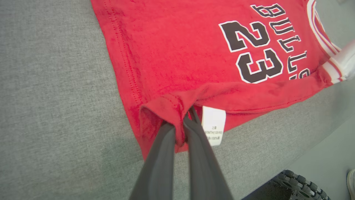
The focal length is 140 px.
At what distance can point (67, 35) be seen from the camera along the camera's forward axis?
126 mm

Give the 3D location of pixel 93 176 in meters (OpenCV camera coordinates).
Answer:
(-0.070, 0.068, 0.112)

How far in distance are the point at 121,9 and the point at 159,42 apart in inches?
2.21

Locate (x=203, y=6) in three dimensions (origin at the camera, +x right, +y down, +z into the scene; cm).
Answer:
(3.6, -12.1, 18.2)

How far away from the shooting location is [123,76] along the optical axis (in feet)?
0.442

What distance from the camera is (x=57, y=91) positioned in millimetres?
114

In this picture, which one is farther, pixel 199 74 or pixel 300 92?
pixel 300 92

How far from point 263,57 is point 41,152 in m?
0.268

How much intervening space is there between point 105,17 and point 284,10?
28.7 cm

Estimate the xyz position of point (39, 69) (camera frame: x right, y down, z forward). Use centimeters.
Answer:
(-12.0, -2.3, 11.3)

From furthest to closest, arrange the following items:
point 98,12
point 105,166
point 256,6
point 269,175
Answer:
point 256,6
point 269,175
point 98,12
point 105,166

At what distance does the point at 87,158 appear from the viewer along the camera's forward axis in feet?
0.368

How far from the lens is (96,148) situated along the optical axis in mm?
115

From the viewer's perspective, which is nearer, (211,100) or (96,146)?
(96,146)

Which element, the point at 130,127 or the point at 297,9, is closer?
the point at 130,127

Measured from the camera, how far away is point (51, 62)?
117 mm

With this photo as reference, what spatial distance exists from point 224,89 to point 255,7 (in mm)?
162

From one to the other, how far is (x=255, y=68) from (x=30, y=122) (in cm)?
24.9

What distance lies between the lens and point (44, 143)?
0.105 metres

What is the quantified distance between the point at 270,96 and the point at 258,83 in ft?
0.075

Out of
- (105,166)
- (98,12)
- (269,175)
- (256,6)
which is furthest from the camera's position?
(256,6)

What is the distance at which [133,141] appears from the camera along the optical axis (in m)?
0.125

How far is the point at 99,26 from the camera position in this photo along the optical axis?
0.138m
